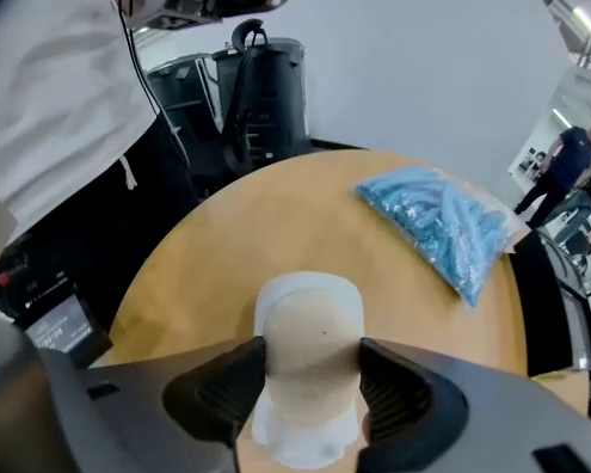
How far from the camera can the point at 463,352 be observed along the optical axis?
0.134 meters

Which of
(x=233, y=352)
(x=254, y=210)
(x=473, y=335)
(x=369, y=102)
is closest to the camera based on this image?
(x=233, y=352)

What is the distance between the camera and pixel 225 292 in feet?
0.688

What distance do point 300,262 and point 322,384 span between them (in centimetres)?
15.4

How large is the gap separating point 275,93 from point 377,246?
4.234ft

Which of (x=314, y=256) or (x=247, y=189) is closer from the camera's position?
(x=314, y=256)

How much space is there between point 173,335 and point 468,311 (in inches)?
14.70

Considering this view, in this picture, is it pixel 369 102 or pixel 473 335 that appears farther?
pixel 369 102

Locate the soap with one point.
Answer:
(313,336)

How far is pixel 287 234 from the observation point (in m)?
0.257

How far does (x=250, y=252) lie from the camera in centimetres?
24.4

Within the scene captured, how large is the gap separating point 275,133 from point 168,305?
1.365 m

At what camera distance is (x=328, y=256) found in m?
0.230

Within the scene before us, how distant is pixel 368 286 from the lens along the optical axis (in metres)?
0.200

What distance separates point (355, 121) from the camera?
143.7 centimetres

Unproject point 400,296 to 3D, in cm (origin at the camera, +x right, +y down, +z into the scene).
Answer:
(12.5, 7.2, 18.6)

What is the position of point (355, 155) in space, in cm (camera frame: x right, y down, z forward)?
(13.9, -19.5, 39.9)

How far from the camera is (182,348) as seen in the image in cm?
16.8
